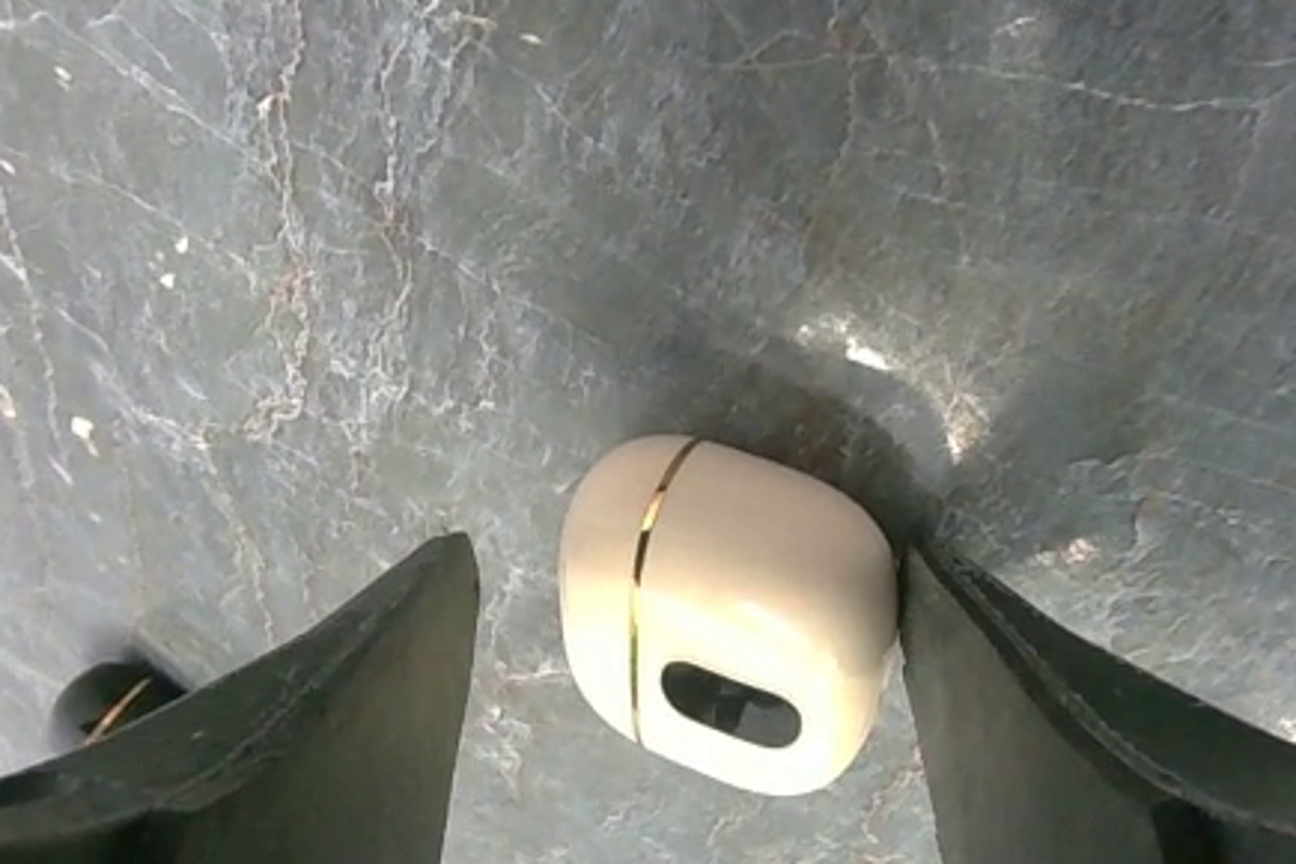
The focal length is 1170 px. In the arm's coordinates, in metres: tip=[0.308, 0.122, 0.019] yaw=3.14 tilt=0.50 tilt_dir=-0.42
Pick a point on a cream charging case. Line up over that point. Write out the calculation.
Cream charging case: at (728, 588)
Spot straight below the gripper: (691, 561)
Offset right in the image ~ 0.008 m
Offset up in the image ~ 0.006 m (as if seen from straight overhead; perspective puts the point's pixel below the landing spot)
Image right, in the arm's axes = (cos(yaw), sin(yaw)) = (cos(3.14), sin(3.14)) = (-1.000, 0.002)
Image up, in the arm's axes = (-sin(yaw), cos(yaw)) = (-0.002, -1.000)
Move = offset right * image right + offset up * image up = 0.008 * (-1.000, 0.002) + 0.006 * (-0.002, -1.000) = (-0.008, -0.006) m
Goal = tip + move = (0.308, 0.122) + (-0.008, -0.006) = (0.300, 0.116) m
Distance to move = sqrt((-0.008)**2 + (-0.006)**2) = 0.010 m
Lined up before moving (within 0.02 m)? 0.010 < 0.02, so yes
